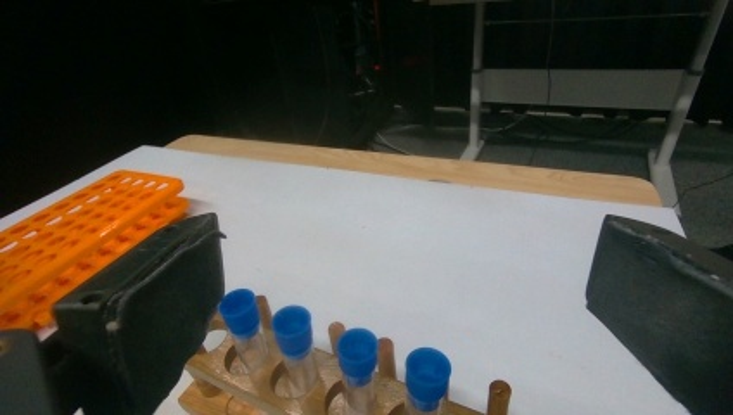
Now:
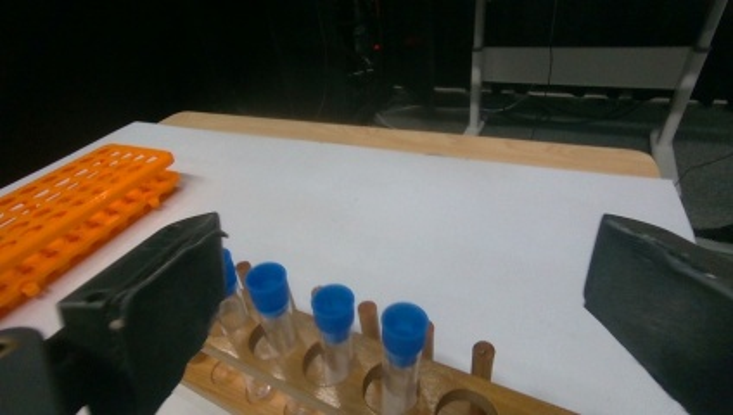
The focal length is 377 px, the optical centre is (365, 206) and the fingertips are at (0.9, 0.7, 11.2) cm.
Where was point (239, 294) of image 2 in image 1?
[261, 332]
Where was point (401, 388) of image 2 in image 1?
out of view
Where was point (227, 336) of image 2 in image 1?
[248, 374]
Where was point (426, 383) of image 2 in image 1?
out of view
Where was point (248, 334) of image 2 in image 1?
[269, 373]
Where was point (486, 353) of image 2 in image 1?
[503, 393]
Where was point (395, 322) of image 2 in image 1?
[418, 368]
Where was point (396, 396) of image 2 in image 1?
out of view
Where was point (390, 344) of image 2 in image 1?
[414, 390]
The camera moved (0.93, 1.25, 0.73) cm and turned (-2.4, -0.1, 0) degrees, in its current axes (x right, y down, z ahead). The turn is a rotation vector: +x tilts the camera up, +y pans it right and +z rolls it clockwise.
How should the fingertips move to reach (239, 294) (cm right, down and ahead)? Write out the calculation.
Same point in image 1: (261, 332)
Lens distortion: small
Corrected for the turn = (261, 332) rotated by (2.4, 0.1, 0) degrees = (263, 315)
Disparity in x = 263 - 239 = 24 px
Pixels from centre = 263 - 365 = -102 px
Depth = (focal length × move right - pixels from centre × move ahead) / disparity = (377 × 0.93 - (-102) × 0.73) / 24 = (350.61 - (-74.46)) / 24 = 425.07 / 24 = 17.7 cm
Right of the camera = (x - centre x) × depth / focal length = (239 - 365) × 17.7 / 377 = -5.9 cm
Down from the camera = (y - centre y) × depth / focal length = (294 - 206) × 17.7 / 377 = 4.1 cm
From the fingertips = (right, down, depth) - fingertips = (-5.9, 4.1, 17.7) - (0.9, 0.7, 11.2) = (-6.8, 3.4, 6.5) cm
Between the fingers? no
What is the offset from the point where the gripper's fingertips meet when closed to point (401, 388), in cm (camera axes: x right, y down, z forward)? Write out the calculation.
Same point in image 1: out of view, so can't triangulate
Depth by eye ≈ 14.0 cm
Right of the camera = (x - centre x) × depth / focal length = (401 - 365) × 14.0 / 377 = 1.3 cm
Down from the camera = (y - centre y) × depth / focal length = (388 - 206) × 14.0 / 377 = 6.8 cm
From the fingertips = (right, down, depth) - fingertips = (1.3, 6.8, 14.0) - (0.9, 0.7, 11.2) = (0.4, 6.1, 2.8) cm
Between the fingers? no
